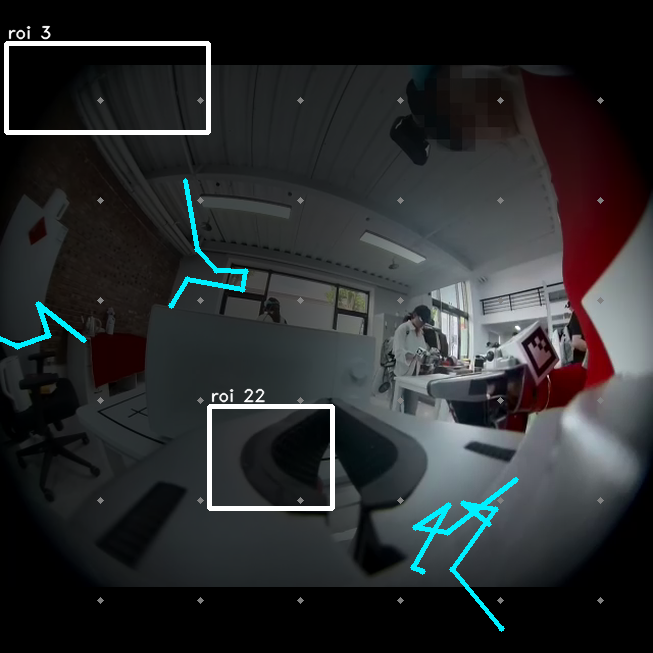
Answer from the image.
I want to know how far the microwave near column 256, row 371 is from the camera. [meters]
0.25 meters
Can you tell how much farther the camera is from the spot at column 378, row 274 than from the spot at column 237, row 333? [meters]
3.46 meters
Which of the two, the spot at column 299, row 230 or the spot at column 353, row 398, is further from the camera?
the spot at column 299, row 230
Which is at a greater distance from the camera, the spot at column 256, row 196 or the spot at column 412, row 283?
the spot at column 412, row 283
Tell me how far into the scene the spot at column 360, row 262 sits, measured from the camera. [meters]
3.25 meters
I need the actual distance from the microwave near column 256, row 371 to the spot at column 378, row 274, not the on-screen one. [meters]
3.98 meters
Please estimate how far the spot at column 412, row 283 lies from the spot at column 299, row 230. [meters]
3.30 meters
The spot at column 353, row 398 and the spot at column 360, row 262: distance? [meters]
3.42 meters
